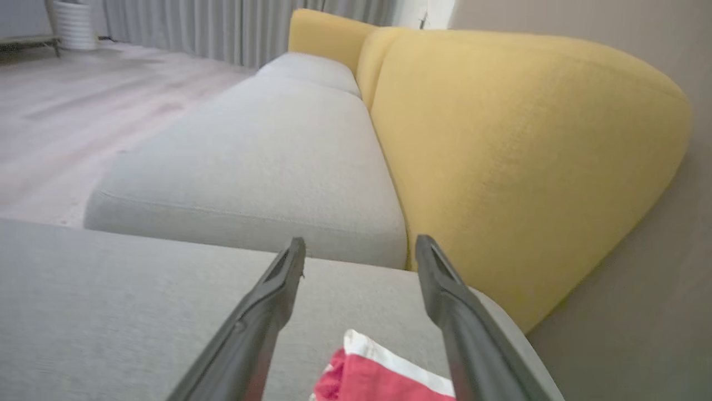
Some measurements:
Q: How long would a straight line from the surface at <214, 293> to the surface at <364, 115> be? I need it in inches. Use a full sentence.
A: A string stretched from the surface at <214, 293> to the surface at <364, 115> would measure 37.2 in.
Q: depth from camera for the surface at <364, 115>
I need it in inches. Use a full sentence.
A: The surface at <364, 115> sits 41.7 in from the camera.
Q: closer one? the surface at <499, 97> / the surface at <68, 102>
Use a full sentence.
A: Of the surface at <68, 102> and the surface at <499, 97>, the one nearer the lens is the surface at <499, 97>.
